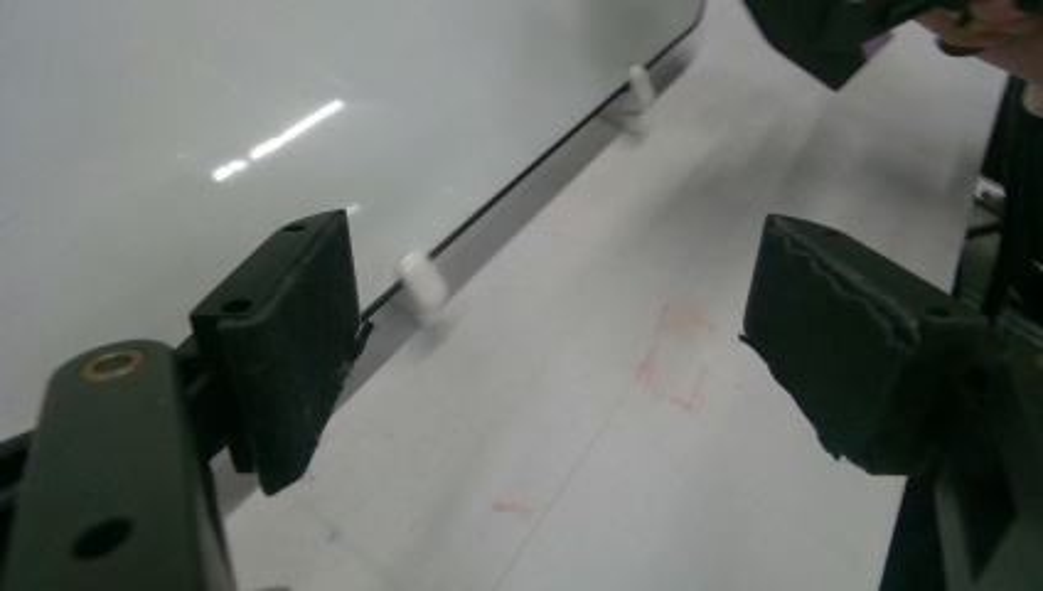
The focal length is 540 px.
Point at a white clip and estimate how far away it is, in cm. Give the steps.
Pixel: (421, 279)
Edges: (411, 252), (437, 316)
Apparent size = √((437 − 411)² + (316 − 252)²) = 69 px
Actual size ≈ 2.5 cm
Depth = focal length × actual size ÷ apparent size = 540 × 2.5 ÷ 69 = 19.6 cm
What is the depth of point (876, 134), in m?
0.350
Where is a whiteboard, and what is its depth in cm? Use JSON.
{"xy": [207, 119], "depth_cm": 14.4}
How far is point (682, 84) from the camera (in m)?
0.340
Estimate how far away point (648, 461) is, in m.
0.199
